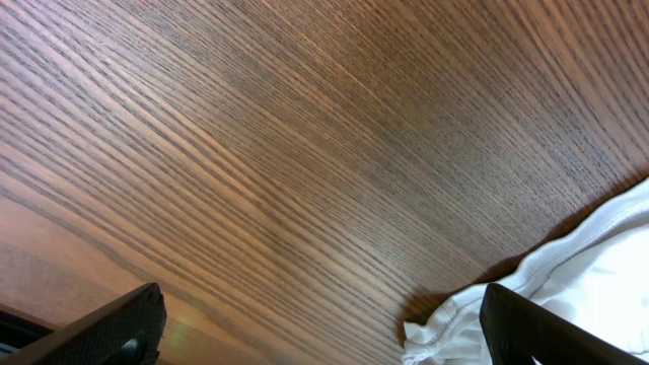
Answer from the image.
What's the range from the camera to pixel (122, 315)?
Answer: ~3.0 inches
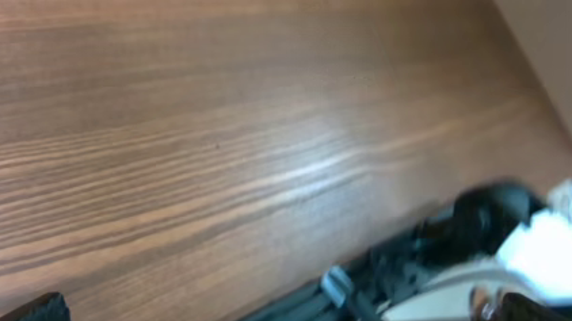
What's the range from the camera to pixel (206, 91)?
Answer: ~20.2 inches
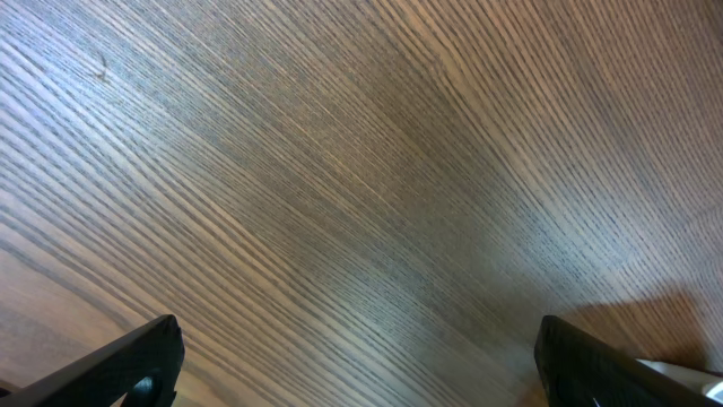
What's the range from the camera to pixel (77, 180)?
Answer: ~7.2 inches
